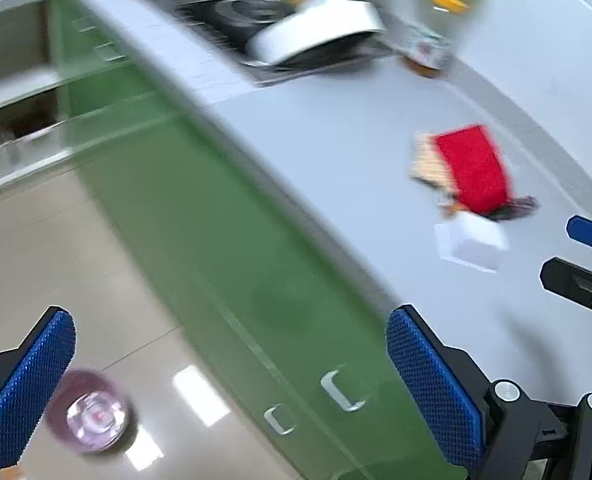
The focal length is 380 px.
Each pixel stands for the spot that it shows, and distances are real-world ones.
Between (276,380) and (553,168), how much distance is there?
2.280 ft

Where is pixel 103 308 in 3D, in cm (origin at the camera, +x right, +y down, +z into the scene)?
(-58.5, 22.3, 104.1)

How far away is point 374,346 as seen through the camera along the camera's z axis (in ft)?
1.366

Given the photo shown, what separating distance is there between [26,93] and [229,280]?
36.80 inches

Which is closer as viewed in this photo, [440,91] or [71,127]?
[440,91]

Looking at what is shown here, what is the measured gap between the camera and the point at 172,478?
83.4 centimetres

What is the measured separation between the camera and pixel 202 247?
651mm

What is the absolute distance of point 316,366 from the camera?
1.787 ft

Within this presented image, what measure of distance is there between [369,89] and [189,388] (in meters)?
0.904

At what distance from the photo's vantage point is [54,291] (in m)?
1.008

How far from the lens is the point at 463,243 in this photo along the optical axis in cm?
38.8

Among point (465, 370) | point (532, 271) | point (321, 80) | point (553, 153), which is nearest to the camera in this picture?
point (465, 370)

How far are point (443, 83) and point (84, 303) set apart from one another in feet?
3.775

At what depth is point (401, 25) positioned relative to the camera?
2.348ft

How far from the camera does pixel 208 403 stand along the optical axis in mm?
990

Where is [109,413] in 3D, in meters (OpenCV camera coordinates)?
(-0.466, 0.470, 0.824)

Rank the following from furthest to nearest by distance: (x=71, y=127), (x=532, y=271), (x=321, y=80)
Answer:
(x=71, y=127) → (x=321, y=80) → (x=532, y=271)

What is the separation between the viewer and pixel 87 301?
1.033 meters

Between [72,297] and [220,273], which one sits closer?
[220,273]

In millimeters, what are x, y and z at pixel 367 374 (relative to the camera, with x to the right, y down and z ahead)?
(96, 171, 454)

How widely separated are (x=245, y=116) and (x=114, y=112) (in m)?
0.421

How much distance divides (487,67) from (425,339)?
75.6cm

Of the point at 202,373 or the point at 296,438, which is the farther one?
the point at 202,373
